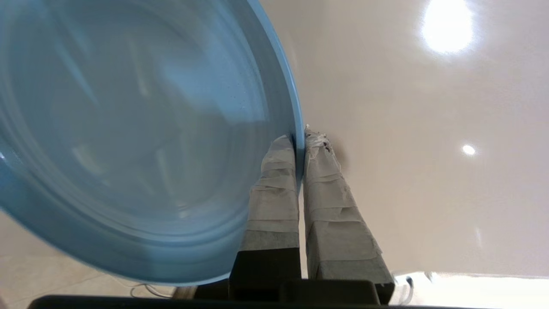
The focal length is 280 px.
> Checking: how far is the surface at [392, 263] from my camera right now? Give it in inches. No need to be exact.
roughly 9 inches
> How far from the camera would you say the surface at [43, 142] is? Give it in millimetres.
roughly 184 millimetres
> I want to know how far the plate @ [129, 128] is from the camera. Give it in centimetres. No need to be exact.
roughly 19 centimetres
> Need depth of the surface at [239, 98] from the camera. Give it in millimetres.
roughly 165 millimetres
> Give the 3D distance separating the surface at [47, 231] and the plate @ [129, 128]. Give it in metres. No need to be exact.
roughly 0.09 metres
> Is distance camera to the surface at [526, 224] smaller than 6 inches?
no
